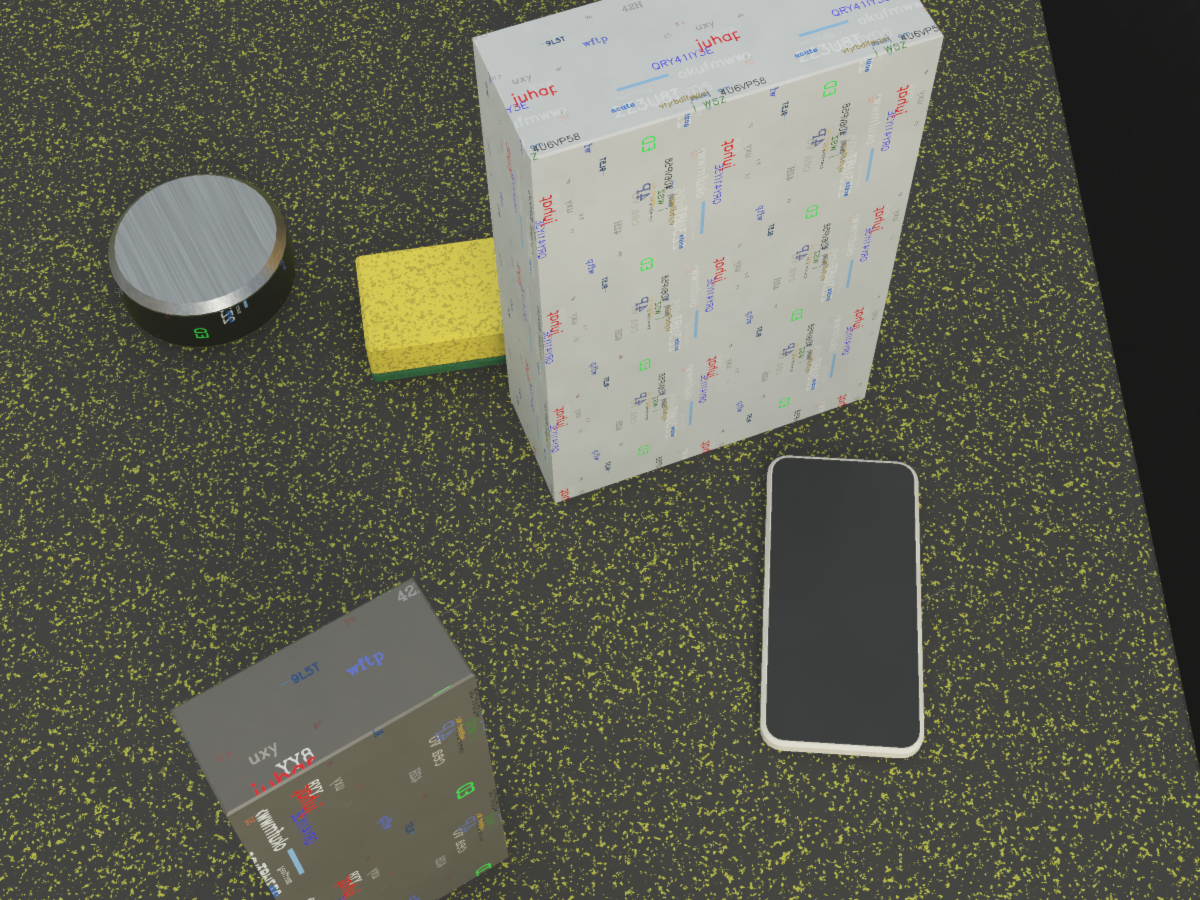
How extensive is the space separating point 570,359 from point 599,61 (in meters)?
0.134

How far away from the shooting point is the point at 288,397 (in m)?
0.825

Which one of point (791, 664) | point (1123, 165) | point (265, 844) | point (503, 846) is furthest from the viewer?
point (1123, 165)

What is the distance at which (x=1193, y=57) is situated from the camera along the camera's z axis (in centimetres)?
123.6

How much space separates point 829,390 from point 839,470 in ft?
0.125

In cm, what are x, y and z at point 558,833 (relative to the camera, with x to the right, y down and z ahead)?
(-1.7, 15.7, 71.4)

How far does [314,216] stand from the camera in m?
0.881

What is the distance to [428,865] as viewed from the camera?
26.08 inches

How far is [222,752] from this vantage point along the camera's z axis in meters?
0.538

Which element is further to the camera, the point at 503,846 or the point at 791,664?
the point at 791,664

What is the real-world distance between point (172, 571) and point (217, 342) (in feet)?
0.392

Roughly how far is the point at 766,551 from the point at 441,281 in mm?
201

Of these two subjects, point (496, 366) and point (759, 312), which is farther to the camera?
point (496, 366)

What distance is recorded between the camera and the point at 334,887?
0.624m

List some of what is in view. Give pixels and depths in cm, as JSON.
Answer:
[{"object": "can", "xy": [202, 260], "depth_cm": 82.3}, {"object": "box", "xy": [355, 758], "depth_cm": 54.8}]

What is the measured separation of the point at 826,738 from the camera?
725 millimetres

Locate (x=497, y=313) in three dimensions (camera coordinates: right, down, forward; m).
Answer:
(-0.048, -0.064, 0.814)

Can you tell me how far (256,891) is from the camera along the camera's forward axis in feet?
2.308
